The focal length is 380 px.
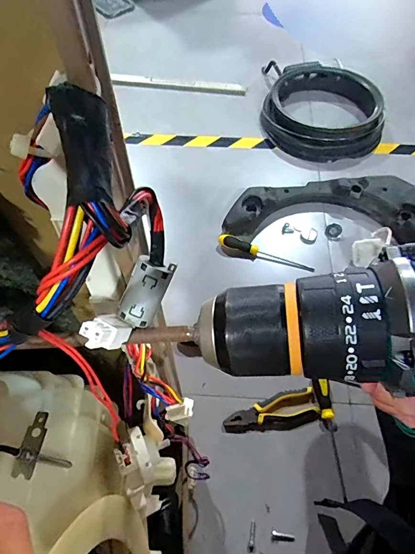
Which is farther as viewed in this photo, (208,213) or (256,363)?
(208,213)

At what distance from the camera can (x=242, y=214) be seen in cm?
96.9

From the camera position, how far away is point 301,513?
2.207 feet

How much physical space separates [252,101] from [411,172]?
55.7cm

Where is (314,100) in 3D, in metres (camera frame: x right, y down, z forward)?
(0.356, -0.587, 1.253)

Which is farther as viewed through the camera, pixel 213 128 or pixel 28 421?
pixel 213 128

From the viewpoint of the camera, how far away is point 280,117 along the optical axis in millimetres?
1116

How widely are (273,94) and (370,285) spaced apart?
3.617 feet

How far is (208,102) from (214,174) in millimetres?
333

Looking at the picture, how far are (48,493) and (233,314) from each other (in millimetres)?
141

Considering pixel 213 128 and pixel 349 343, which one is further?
pixel 213 128

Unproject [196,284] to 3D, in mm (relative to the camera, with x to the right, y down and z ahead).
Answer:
(-26, 19, 907)

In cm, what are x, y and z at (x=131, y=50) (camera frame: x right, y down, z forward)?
(-28.3, -83.9, 139.8)

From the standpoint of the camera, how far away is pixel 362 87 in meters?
1.200

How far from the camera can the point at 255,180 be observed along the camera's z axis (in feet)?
3.674

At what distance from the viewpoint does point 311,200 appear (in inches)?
40.32

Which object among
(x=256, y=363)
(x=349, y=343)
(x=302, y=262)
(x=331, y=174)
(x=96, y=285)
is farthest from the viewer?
(x=331, y=174)

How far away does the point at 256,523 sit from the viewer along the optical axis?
667 mm

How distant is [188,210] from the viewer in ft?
3.579

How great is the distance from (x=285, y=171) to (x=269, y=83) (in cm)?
41.5

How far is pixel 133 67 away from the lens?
1431 millimetres

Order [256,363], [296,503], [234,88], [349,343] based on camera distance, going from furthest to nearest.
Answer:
[234,88], [296,503], [256,363], [349,343]

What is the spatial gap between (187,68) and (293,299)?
1.448m
